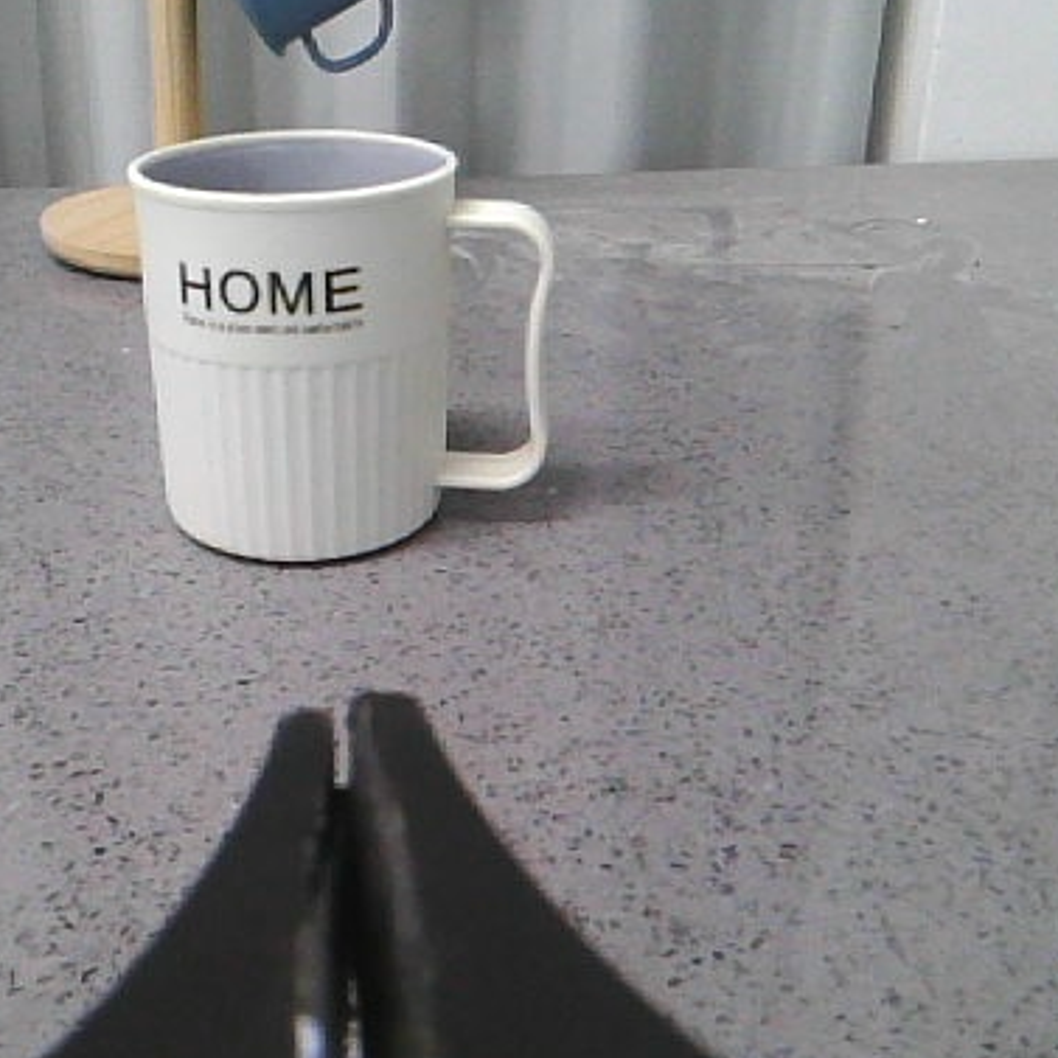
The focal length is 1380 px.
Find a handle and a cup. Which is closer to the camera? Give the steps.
Handle: at (498, 472), depth ≈ 37.1 cm
Cup: at (293, 248), depth ≈ 31.9 cm
Depths: 31.9 < 37.1
Closer: cup
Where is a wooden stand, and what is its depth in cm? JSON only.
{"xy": [88, 228], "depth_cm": 62.4}
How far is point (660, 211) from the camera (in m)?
0.689
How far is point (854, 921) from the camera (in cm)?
23.5
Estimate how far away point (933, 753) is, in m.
0.278
